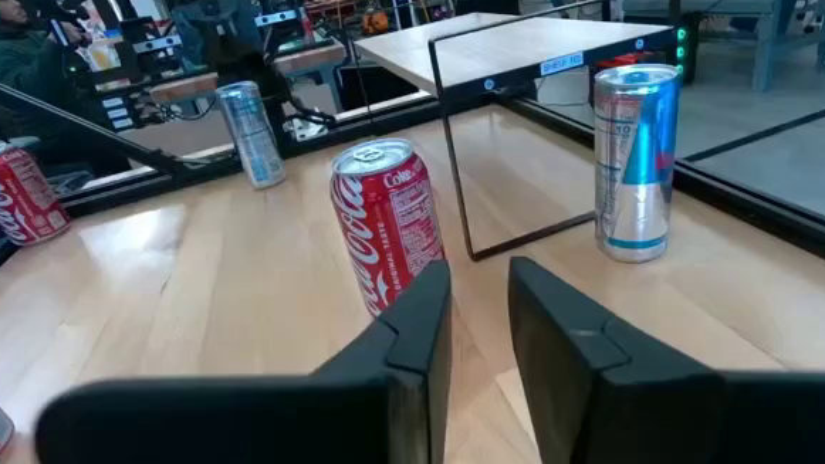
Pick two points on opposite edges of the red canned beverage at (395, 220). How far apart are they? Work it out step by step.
Actual span ≈ 5.9 cm
Edge pixels: (343, 237), (433, 209)
Span in pixels = √((433 − 343)² + (237 − 209)²) = 94 px
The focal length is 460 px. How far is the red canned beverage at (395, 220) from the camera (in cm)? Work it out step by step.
Depth = focal length × actual span ÷ span in pixels = 460 × 5.9 ÷ 94 = 28.9 cm
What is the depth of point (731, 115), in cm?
243.4
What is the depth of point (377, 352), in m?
0.06
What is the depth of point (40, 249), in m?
0.59
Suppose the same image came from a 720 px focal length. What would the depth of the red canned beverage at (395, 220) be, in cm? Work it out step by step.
Depth = focal length × actual span ÷ span in pixels = 720 × 5.9 ÷ 94 = 45.2 cm
